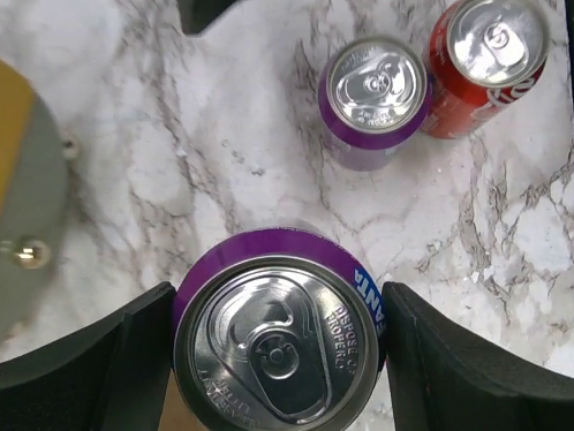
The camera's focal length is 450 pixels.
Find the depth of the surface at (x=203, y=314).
I'd estimate 11.9 centimetres.
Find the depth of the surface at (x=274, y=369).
I'd estimate 11.7 centimetres.
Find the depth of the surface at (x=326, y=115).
I'd estimate 25.8 centimetres.
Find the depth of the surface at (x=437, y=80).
I'd estimate 25.7 centimetres.
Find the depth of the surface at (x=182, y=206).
I'd estimate 37.1 centimetres.
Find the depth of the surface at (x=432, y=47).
I'd estimate 25.4 centimetres.
